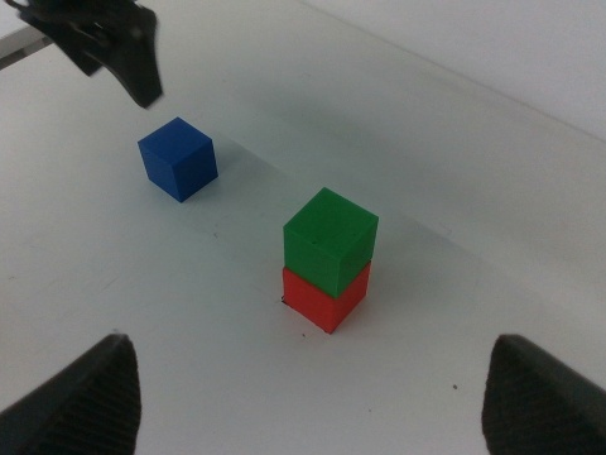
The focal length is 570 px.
So how far away from us is pixel (19, 167) in this picture? I need it in millimetres. No need to be exact. Leave out the unit. Answer: 589
Could you estimate how far pixel (34, 272) is from the camera? I need it in millimetres. No need to be exact. Leave out the unit. Answer: 508
What is the direct line distance between pixel (370, 72) and pixel (410, 331)? I need it in millimetres. No need to be exact. Leave out the unit. Answer: 341
So how far is pixel (362, 25) from pixel (369, 377)? I need it in millimetres. No need to be exact. Leave out the unit. Answer: 470
How far back from the lens is pixel (370, 72)? I need it in millimetres. No need to be exact. Leave out the unit. Answer: 679
Depth-wise, which is further back, pixel (369, 377) or pixel (362, 25)? Answer: pixel (362, 25)
Work out how far pixel (273, 407) is from pixel (19, 167). I need it in millimetres. No need to be exact. Leave out the unit. Answer: 373
please estimate depth for pixel (410, 331)
I need it in millimetres. No need to be exact. Leave out the unit. Answer: 466
